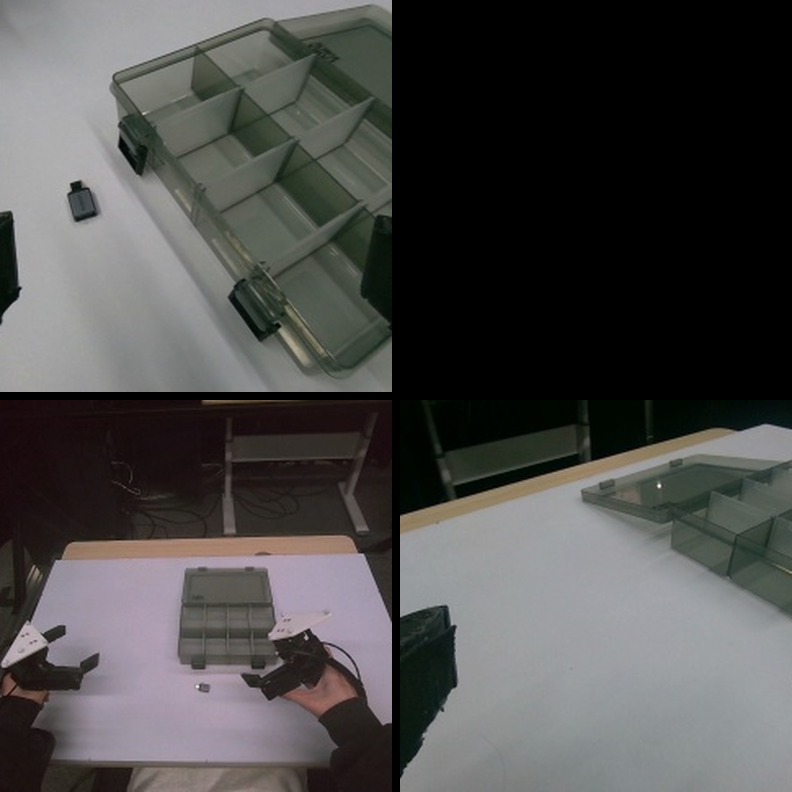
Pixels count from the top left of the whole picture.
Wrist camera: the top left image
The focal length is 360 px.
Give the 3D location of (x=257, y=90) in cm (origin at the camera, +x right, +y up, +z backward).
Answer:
(3.9, 6.8, -23.4)

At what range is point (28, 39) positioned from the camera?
0.969 feet

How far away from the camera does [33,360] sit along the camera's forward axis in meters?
0.165

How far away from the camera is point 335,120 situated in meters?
0.215

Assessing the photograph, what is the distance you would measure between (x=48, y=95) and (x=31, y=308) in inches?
6.39

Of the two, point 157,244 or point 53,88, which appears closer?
point 157,244

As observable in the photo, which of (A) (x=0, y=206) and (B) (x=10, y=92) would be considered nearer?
(A) (x=0, y=206)

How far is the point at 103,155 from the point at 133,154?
3.3 centimetres

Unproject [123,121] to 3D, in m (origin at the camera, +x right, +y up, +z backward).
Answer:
(-0.044, 0.045, -0.209)

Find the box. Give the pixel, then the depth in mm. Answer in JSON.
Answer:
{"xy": [304, 182], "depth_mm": 211}

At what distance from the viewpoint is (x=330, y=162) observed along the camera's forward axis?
9.79 inches

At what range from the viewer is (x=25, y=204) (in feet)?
0.688

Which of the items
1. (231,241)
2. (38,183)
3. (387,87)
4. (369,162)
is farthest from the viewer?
(387,87)

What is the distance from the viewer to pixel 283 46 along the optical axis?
0.869 feet

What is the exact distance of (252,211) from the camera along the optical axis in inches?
8.73

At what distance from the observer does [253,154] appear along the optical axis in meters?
0.240

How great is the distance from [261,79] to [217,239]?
111 millimetres
